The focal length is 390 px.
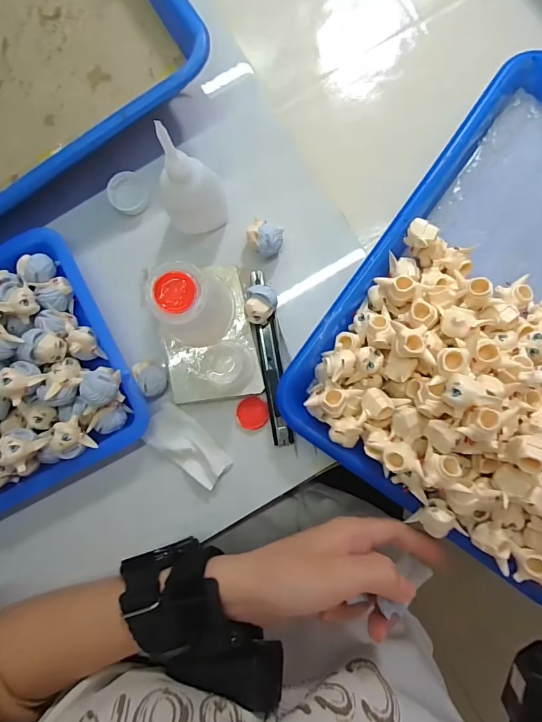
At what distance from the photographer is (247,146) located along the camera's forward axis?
1.024 feet

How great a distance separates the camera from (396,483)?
10.46 inches

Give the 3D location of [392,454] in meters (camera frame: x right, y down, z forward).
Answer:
(0.076, 0.058, 0.243)

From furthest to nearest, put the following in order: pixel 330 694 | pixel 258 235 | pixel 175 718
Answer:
pixel 258 235
pixel 330 694
pixel 175 718

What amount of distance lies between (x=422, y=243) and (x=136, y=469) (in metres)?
0.269

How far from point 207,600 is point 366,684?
120mm

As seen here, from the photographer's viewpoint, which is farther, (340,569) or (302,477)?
(302,477)

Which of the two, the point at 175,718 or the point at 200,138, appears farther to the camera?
the point at 200,138

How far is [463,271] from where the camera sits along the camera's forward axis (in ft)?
0.930

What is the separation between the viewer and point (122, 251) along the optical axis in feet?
1.013

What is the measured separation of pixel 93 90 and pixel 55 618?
1.215 feet

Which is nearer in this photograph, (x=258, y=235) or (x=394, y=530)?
(x=394, y=530)

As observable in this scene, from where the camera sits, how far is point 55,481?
280 millimetres

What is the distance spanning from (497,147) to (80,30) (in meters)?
0.334

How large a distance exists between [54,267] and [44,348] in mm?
67

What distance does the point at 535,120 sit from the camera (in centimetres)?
30.4

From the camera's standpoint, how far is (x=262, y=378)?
299 millimetres

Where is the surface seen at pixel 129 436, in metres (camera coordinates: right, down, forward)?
(-0.102, 0.055, 0.284)

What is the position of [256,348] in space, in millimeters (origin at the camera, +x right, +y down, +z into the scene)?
(-11, -9, 298)

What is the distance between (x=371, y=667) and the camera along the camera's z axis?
0.862 ft

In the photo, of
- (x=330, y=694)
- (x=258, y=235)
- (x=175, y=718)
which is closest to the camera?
(x=175, y=718)

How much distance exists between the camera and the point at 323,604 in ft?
0.715

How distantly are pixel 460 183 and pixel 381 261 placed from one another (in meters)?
0.096
